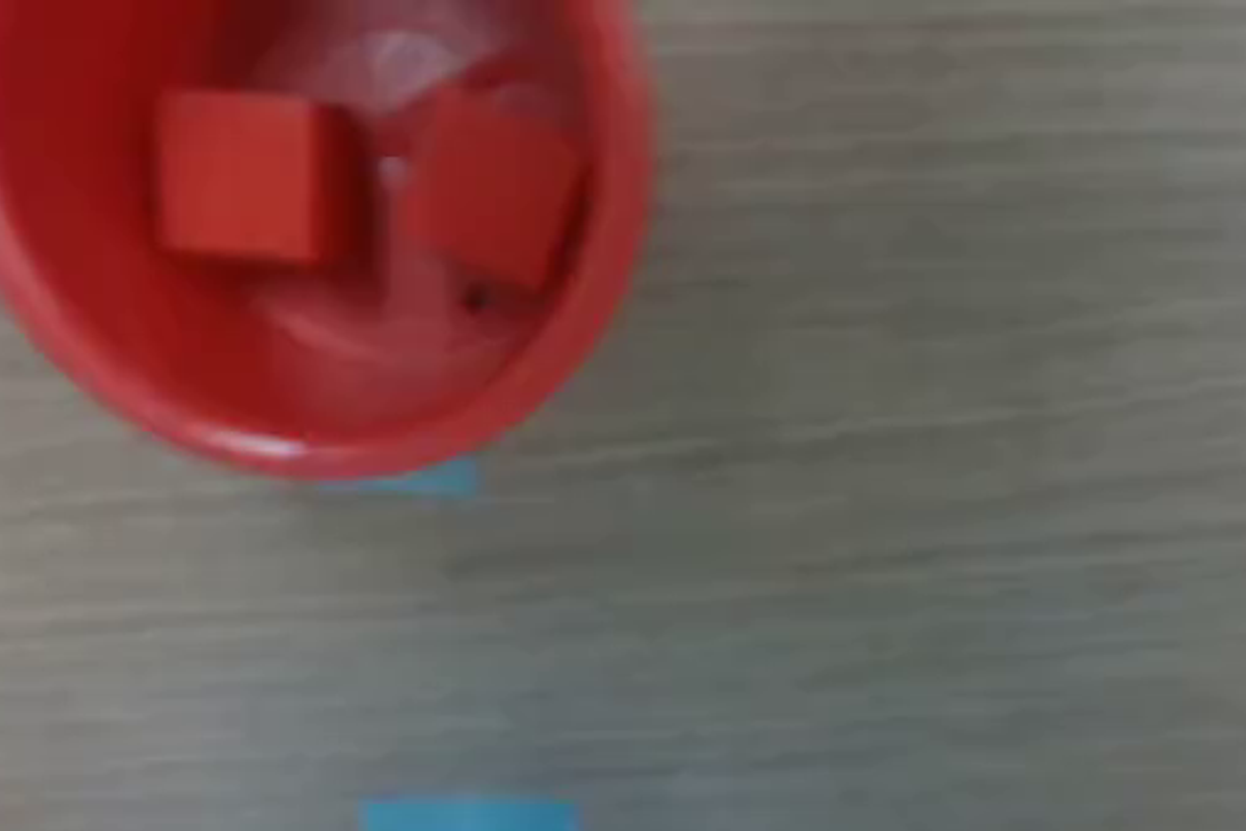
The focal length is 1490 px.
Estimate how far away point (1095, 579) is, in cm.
29.0
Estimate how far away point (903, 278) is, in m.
0.28
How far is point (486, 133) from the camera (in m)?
0.25
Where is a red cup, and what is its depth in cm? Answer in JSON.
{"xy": [374, 368], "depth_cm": 27.4}
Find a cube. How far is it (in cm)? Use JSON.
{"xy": [261, 182], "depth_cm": 24.2}
